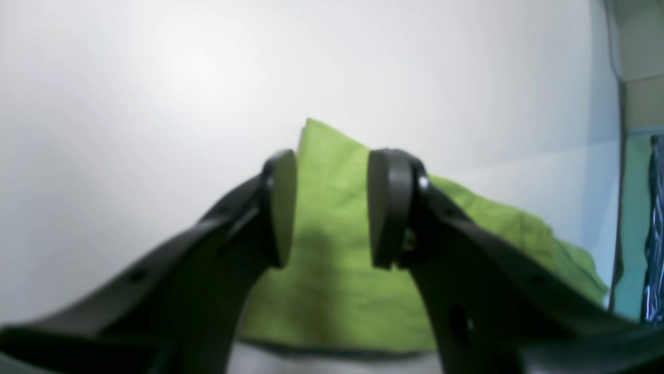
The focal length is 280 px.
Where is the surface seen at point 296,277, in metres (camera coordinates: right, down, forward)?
(-0.026, 0.055, 0.178)

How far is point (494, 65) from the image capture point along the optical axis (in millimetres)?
303

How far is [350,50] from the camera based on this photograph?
214mm

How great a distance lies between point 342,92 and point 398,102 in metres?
0.05

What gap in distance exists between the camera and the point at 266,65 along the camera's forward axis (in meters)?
0.18

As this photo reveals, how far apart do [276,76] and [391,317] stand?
7.36 inches

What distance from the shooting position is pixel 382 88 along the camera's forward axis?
0.749 feet

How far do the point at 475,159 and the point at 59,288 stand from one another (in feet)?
1.05

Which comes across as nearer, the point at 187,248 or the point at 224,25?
the point at 187,248

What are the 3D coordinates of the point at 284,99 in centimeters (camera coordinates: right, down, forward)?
(-3.5, -6.0, 18.7)

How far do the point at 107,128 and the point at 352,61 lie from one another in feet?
0.53

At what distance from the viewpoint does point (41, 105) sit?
126mm

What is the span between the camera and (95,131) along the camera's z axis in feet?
0.44

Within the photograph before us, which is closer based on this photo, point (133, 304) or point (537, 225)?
point (133, 304)

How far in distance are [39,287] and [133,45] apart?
123mm

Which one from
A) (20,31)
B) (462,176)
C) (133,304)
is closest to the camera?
(133,304)

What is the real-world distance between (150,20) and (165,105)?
0.05 meters

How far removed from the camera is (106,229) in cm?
13.5

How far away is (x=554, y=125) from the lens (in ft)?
1.19

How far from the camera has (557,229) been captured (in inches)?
14.10

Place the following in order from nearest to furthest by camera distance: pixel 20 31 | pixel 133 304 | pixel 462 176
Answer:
pixel 133 304 → pixel 20 31 → pixel 462 176

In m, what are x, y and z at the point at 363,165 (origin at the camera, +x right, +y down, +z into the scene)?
(0.019, -0.017, 0.204)

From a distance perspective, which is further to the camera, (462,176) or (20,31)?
(462,176)
